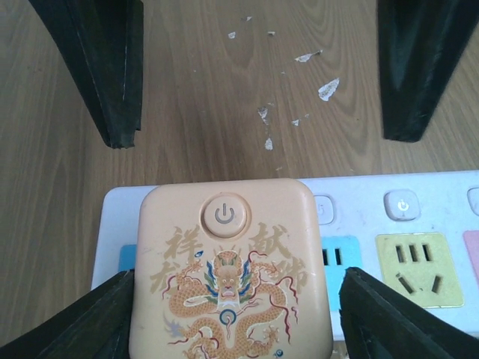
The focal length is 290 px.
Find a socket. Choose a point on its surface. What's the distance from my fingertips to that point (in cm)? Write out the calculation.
Where the fingertips would meet: pixel (240, 287), depth ≈ 9.5 cm
Socket: pixel (418, 269), depth ≈ 13.6 cm
Forward = object depth − fingertip depth = 13.6 − 9.5 = 4.1 cm
Right of the fingertips ≈ 8.3 cm
Down from the fingertips ≈ 0.6 cm
Total distance = √(forward² + right² + down²) = √(4.1² + 8.3² + 0.6²) = 9.3 cm
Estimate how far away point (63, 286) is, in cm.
17.1
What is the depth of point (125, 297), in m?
0.077
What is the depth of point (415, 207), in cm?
14.5
